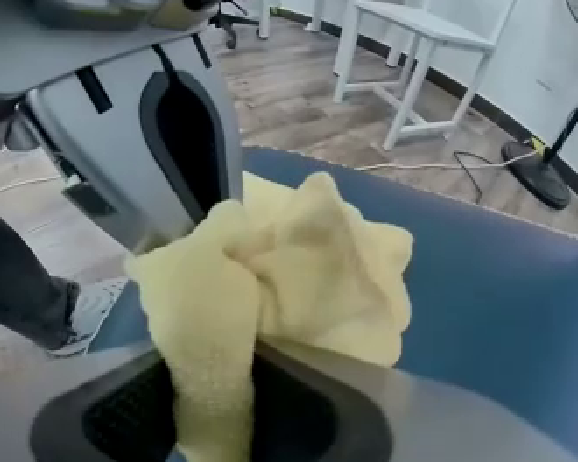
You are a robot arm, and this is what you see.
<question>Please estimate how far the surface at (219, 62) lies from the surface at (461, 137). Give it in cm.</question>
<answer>125.6 centimeters</answer>
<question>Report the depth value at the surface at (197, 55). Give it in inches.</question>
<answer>3.2 inches</answer>
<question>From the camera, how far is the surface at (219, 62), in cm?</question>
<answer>122.2 centimeters</answer>
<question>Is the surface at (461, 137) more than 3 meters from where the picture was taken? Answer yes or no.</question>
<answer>No</answer>
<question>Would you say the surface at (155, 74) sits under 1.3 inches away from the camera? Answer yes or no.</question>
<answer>No</answer>
